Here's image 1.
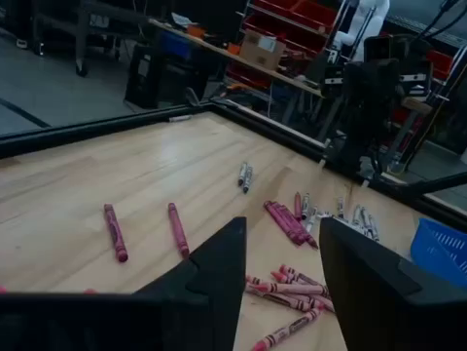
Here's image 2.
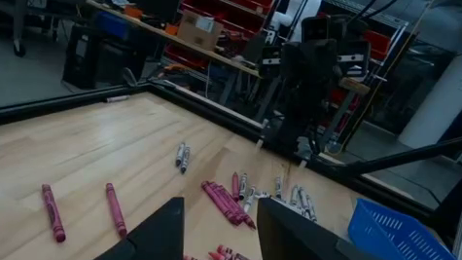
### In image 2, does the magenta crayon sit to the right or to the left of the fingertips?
Left

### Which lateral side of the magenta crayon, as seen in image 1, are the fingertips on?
Right

